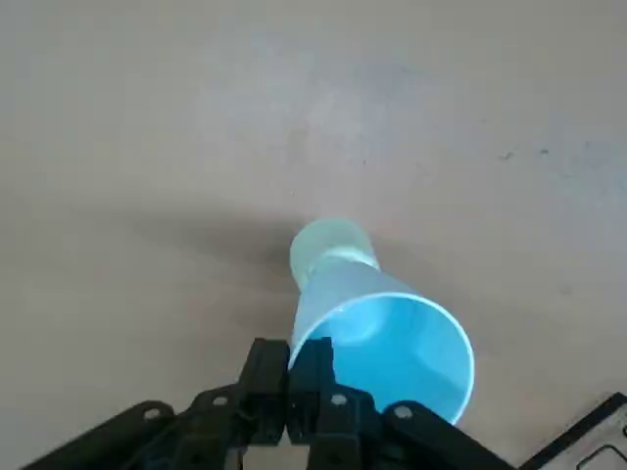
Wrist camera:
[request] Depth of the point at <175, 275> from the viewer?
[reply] 33.2 centimetres
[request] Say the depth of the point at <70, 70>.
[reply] 29.6 centimetres
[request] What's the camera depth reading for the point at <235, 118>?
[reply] 31.1 centimetres
